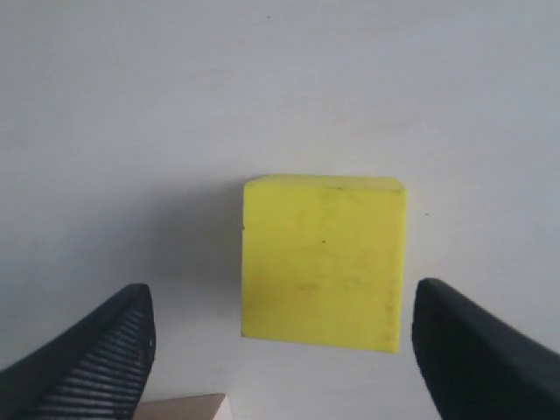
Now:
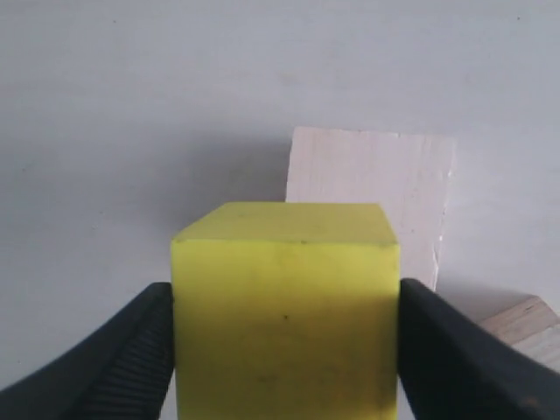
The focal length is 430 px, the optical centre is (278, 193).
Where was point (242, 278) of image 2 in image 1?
moved
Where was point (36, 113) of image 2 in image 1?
out of view
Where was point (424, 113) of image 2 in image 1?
[189, 356]
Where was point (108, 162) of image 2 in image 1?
out of view
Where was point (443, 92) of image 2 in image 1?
[199, 329]
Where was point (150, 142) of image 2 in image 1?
out of view
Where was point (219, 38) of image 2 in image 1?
out of view
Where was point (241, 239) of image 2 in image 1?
moved
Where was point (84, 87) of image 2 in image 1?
out of view
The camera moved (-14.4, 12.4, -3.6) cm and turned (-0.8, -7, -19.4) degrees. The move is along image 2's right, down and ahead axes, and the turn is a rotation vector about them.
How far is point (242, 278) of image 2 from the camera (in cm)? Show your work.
Same point in image 1: it moved, so can't triangulate
Depth by eye ~ 10.2 cm
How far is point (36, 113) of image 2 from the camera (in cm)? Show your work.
Same point in image 1: out of view, so can't triangulate
Depth by eye ~ 40.1 cm
